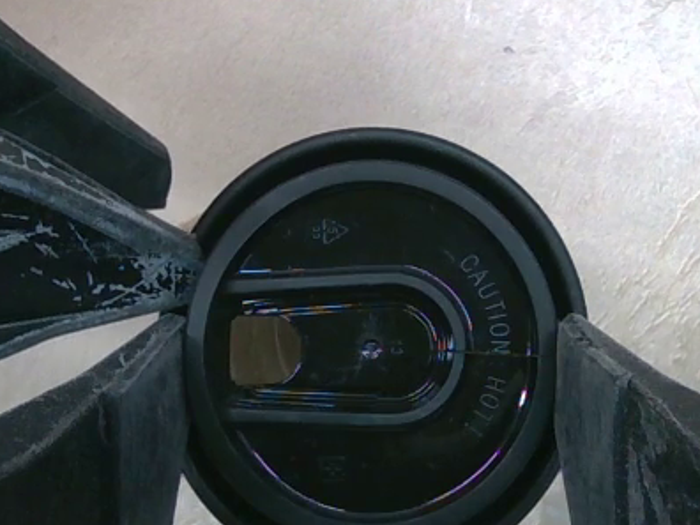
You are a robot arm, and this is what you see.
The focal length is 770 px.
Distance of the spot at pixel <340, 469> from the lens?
14.2 centimeters

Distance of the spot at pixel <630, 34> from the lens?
24.6 centimeters

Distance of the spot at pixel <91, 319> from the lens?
13.9 centimeters

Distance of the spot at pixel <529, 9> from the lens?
24.9 centimeters

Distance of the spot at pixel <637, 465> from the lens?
9.8 centimeters

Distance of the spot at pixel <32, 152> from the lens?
12.1 centimeters

